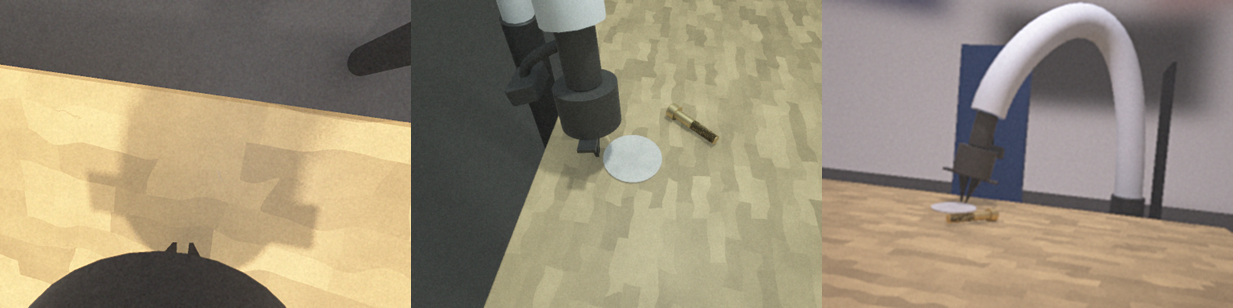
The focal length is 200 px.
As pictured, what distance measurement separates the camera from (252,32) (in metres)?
0.667

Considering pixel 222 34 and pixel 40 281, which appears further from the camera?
pixel 222 34

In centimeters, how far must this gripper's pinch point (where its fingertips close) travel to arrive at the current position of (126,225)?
3.8

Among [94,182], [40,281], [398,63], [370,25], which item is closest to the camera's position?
[94,182]

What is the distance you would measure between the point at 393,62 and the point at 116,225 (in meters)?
0.649

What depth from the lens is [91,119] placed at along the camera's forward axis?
0.376ft

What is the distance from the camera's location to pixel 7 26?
0.811 meters

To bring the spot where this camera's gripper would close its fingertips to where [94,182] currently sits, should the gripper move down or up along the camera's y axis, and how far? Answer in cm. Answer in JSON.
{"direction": "up", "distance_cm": 3.7}

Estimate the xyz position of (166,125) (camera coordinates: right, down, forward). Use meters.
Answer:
(-0.021, -0.015, 0.108)

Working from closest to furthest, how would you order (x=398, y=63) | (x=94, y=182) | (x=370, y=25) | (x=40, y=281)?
(x=94, y=182) → (x=40, y=281) → (x=398, y=63) → (x=370, y=25)

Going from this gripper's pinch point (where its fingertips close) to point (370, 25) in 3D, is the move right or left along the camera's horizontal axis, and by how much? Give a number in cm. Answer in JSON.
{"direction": "right", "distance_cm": 50.5}

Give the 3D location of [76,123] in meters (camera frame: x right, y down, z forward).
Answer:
(-0.074, -0.017, 0.117)

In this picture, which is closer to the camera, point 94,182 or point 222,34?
point 94,182

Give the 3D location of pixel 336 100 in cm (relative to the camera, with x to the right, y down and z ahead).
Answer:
(43.2, -17.6, 67.2)

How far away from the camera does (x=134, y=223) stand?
12.7 cm

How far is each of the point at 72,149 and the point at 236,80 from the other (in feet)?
2.193

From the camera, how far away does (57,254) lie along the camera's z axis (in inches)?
5.71

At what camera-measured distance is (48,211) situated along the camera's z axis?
137mm

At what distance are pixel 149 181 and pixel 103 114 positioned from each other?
4.5 cm

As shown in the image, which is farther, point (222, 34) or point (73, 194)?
point (222, 34)

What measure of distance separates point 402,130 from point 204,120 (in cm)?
8.8

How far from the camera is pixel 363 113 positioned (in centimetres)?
66.7

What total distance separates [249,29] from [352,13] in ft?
0.993

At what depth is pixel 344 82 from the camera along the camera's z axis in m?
0.656

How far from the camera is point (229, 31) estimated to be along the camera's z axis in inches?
26.68

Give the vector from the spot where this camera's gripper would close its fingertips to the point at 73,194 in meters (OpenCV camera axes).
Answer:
(-0.071, -0.028, 0.009)

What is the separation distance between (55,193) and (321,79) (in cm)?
76.3
